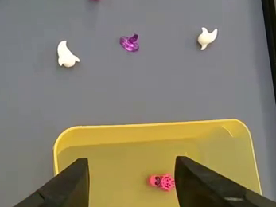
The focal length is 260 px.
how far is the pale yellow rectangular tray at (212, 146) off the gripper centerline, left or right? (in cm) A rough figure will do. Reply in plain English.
The left/right displacement of the pale yellow rectangular tray at (212, 146) relative to the tool tip is 10 cm right.

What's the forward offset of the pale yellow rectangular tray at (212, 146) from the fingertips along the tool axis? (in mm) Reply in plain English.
The pale yellow rectangular tray at (212, 146) lies ahead of the gripper tips, along the gripper axis, by 163 mm.

